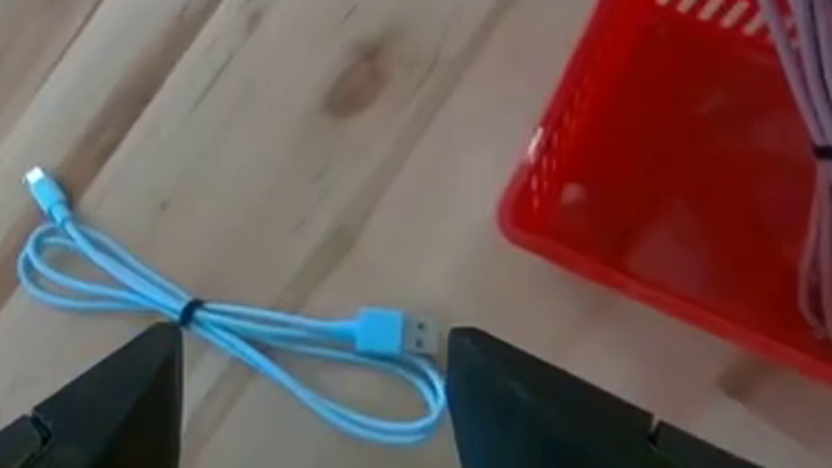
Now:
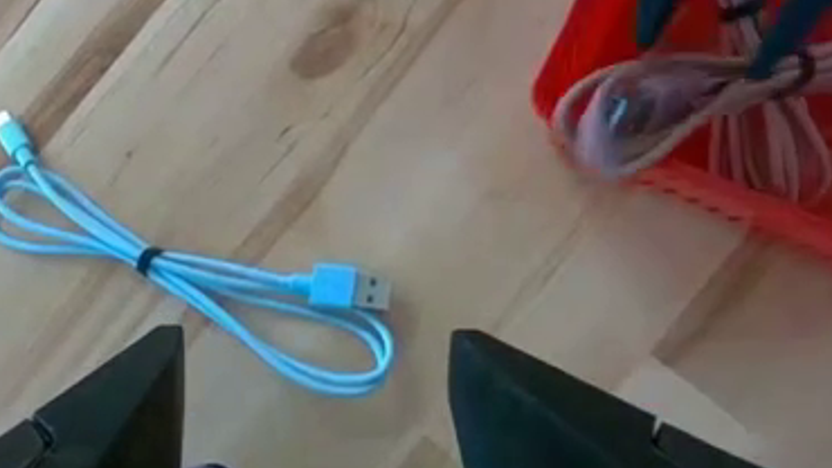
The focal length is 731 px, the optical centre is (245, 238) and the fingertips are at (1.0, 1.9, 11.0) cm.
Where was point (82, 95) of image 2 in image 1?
[114, 146]
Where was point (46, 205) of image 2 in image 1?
[84, 261]
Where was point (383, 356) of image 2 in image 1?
[435, 402]
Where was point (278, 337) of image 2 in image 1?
[326, 386]
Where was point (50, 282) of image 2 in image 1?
[93, 339]
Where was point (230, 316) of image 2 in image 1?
[276, 366]
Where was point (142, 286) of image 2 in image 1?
[186, 339]
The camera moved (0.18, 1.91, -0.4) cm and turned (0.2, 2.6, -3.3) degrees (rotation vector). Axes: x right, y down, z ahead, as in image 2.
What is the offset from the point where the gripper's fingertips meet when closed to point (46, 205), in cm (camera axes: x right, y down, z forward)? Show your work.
In image 1: (84, 261)
Lens distortion: small
Without the rotation = (84, 261) rotated by (-0.2, -2.6, 3.3) degrees = (48, 253)
Shift in y = 253 - 205 = 48 px
Pixels from centre = 253 - 238 = 15 px
Depth = (focal length × move down - pixels from centre × move ahead) / shift = (731 × 1.91 - 15 × (-0.4)) / 48 = (1396.21 - (-6)) / 48 = 1402.21 / 48 = 29.2 cm
Right of the camera = (x - centre x) × depth / focal length = (46 - 245) × 29.2 / 731 = -7.9 cm
Down from the camera = (y - centre y) × depth / focal length = (205 - 238) × 29.2 / 731 = -1.3 cm
From the fingertips = (right, down, depth) - fingertips = (-7.9, -1.3, 29.2) - (1.0, 1.9, 11.0) = (-8.9, -3.2, 18.2) cm
Is that point where the fingertips would close? no
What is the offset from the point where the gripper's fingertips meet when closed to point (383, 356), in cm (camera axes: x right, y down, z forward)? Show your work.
In image 1: (435, 402)
Lens distortion: small
Without the rotation = (435, 402) rotated by (-0.2, -2.6, 3.3) degrees = (390, 413)
Shift in y = 413 - 356 = 57 px
Pixels from centre = 413 - 238 = 175 px
Depth = (focal length × move down - pixels from centre × move ahead) / shift = (731 × 1.91 - 175 × (-0.4)) / 57 = (1396.21 - (-70)) / 57 = 1466.21 / 57 = 25.7 cm
Right of the camera = (x - centre x) × depth / focal length = (383 - 245) × 25.7 / 731 = 4.9 cm
Down from the camera = (y - centre y) × depth / focal length = (356 - 238) × 25.7 / 731 = 4.1 cm
From the fingertips = (right, down, depth) - fingertips = (4.9, 4.1, 25.7) - (1.0, 1.9, 11.0) = (3.9, 2.2, 14.7) cm
Is that point where the fingertips would close? no
